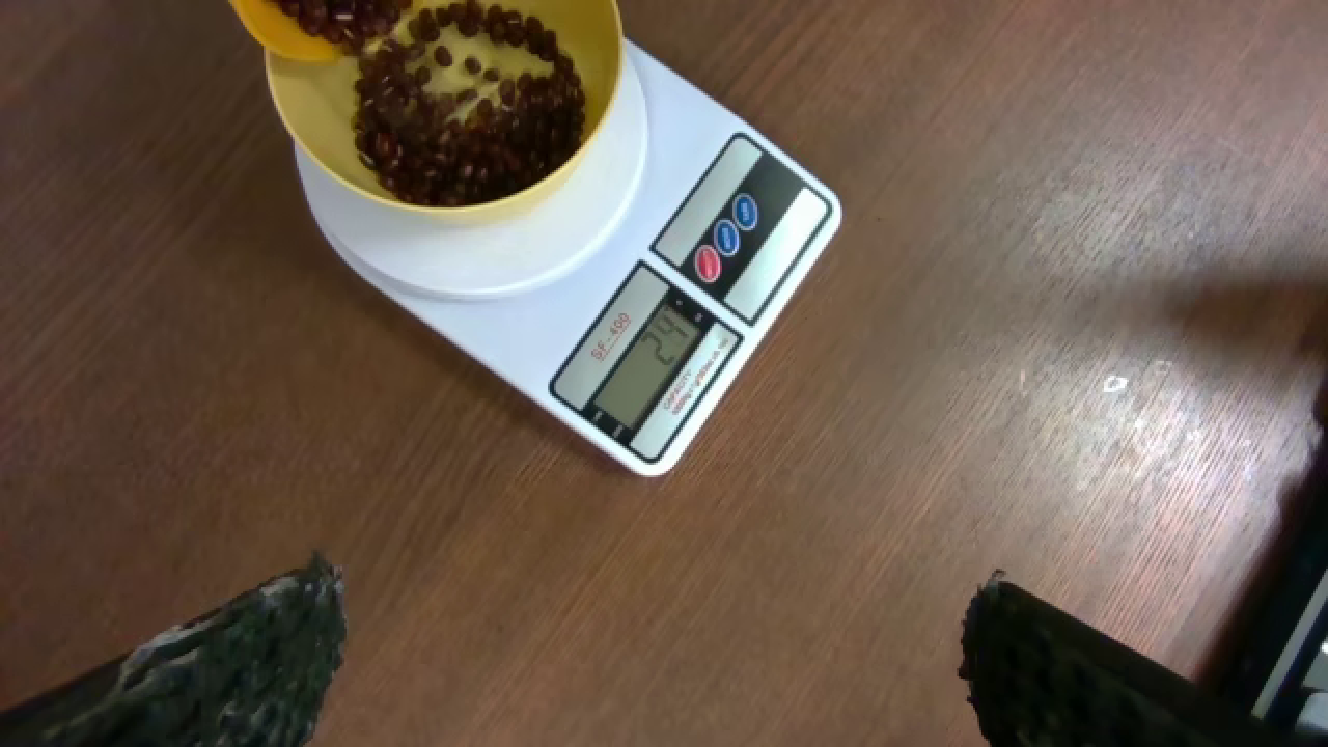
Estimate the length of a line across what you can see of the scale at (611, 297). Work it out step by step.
Actual size ≈ 15.0 cm
Opposite edges: (459, 345), (659, 65)
Size in pixels = √((659 − 459)² + (345 − 65)²) = 344 px
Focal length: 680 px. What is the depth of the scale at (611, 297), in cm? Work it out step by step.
Depth = focal length × actual size / size in pixels = 680 × 15.0 / 344 = 29.7 cm
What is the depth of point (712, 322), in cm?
29.0
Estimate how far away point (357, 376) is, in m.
0.29
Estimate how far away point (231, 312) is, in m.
0.29
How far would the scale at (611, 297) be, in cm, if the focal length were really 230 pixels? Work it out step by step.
Depth = focal length × actual size / size in pixels = 230 × 15.0 / 344 = 10.0 cm
